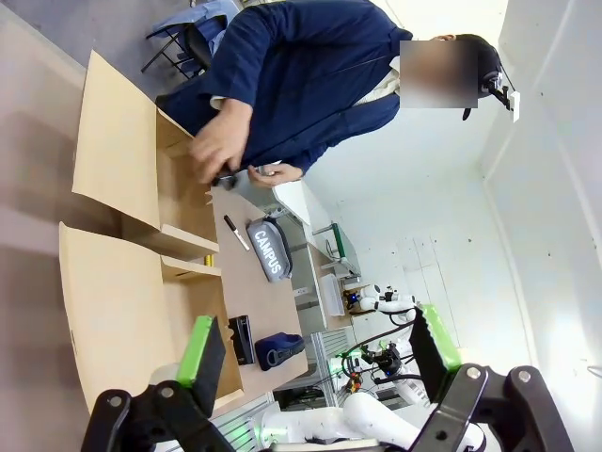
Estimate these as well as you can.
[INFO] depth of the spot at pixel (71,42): 1.25 m
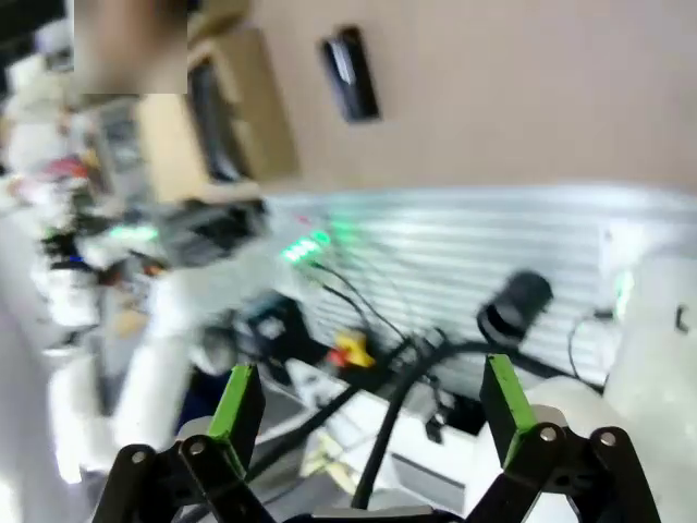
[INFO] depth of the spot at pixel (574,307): 0.52 m
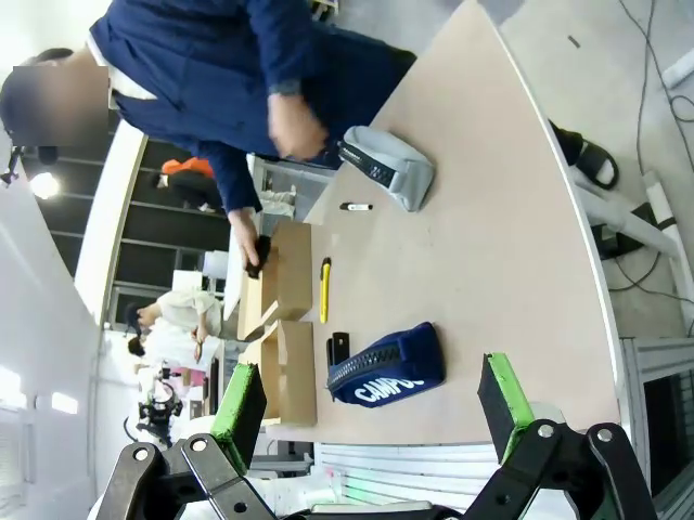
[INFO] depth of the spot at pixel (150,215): 5.74 m
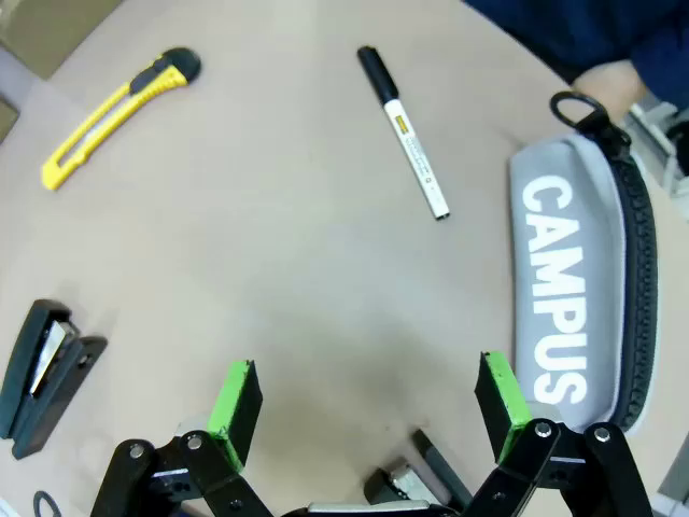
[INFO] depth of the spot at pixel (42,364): 0.20 m
